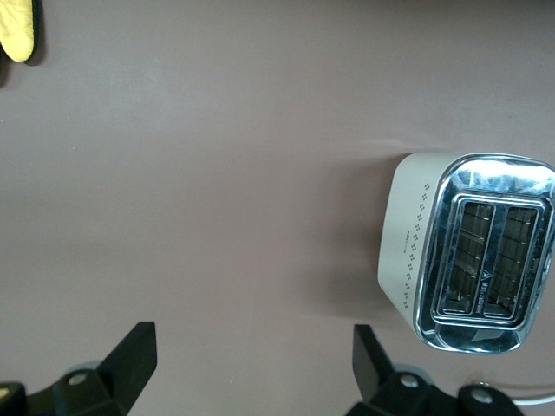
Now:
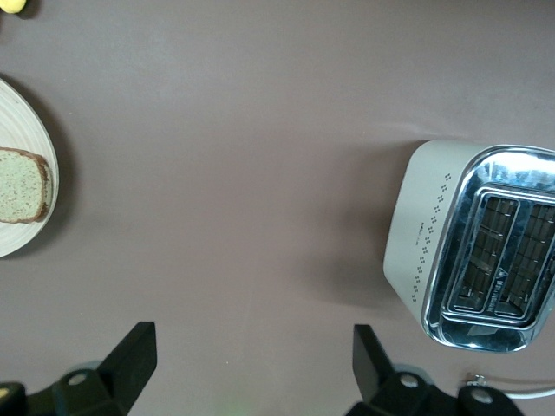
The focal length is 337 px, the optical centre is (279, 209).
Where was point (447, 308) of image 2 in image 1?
[436, 312]
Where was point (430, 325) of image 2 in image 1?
[422, 330]
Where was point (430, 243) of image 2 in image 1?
[416, 250]
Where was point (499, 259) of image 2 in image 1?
[482, 261]
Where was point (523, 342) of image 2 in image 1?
[516, 342]
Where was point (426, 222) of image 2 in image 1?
[411, 230]
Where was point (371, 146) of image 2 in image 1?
[357, 162]
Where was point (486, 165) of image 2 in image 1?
[460, 172]
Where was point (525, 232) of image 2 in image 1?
[505, 234]
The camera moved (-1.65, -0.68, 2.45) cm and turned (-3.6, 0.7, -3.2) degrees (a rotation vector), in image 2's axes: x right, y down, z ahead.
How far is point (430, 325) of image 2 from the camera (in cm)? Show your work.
Same point in image 1: (422, 330)
Lens distortion: small
Corrected for the turn = (422, 330) rotated by (3.6, -0.7, 3.2) degrees = (408, 313)
Parallax in x = 408 - 430 = -22 px
Pixels from centre = 408 - 279 = 129 px
Depth = (focal length * move right - pixels from centre * move ahead) / parallax = (337 * (-1.65) - 129 * 2.45) / (-22) = (-556.05 - 316.05) / (-22) = -872.1 / (-22) = 39.6 cm
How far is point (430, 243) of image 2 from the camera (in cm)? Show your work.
Same point in image 1: (416, 250)
Lens distortion: small
Corrected for the turn = (416, 250) rotated by (3.6, -0.7, 3.2) degrees = (408, 236)
Parallax in x = 408 - 430 = -22 px
Pixels from centre = 408 - 279 = 129 px
Depth = (focal length * move right - pixels from centre * move ahead) / parallax = (337 * (-1.65) - 129 * 2.45) / (-22) = (-556.05 - 316.05) / (-22) = -872.1 / (-22) = 39.6 cm
